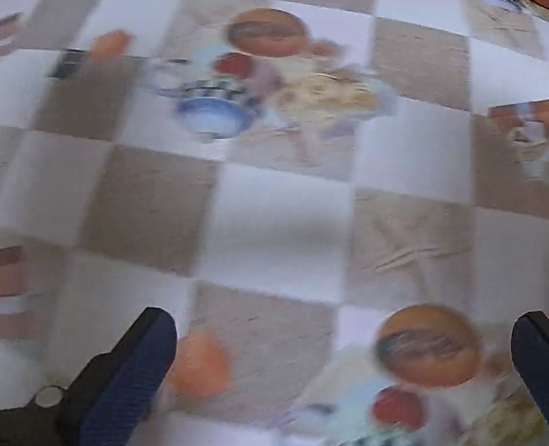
Depth reading at pixel <72, 376>, in inches? Round it. Answer in JSON. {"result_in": 7}
Depth reading at pixel <511, 185>, in inches? Round it. Answer in JSON. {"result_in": 8}
Depth reading at pixel <411, 191>, in inches? Round it. Answer in JSON. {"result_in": 8}
Depth reading at pixel <456, 273>, in inches? Round it. Answer in JSON. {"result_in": 7}
Depth reading at pixel <179, 304>, in inches? Round it. Answer in JSON. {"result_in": 7}
Depth reading at pixel <427, 137>, in inches? Round it. Answer in JSON. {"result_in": 8}
